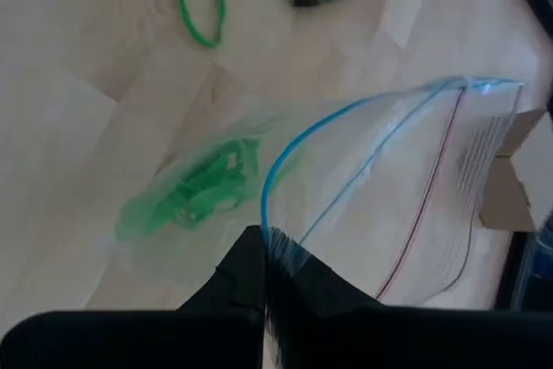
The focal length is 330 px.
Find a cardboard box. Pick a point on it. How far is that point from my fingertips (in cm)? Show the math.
Where the fingertips would meet: pixel (261, 243), depth ≈ 10.9 cm
Cardboard box: pixel (518, 195), depth ≈ 36.5 cm
Ahead = object depth - fingertip depth = 36.5 - 10.9 = 25.6 cm
Right of the fingertips ≈ 30.9 cm
Down from the fingertips ≈ -0.9 cm
Total distance = sqrt(ahead^2 + right^2 + down^2) = sqrt(25.6^2 + 30.9^2 + (-0.9)^2) = 40.1 cm
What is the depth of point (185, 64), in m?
0.244
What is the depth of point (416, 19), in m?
0.361
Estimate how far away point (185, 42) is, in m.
0.244
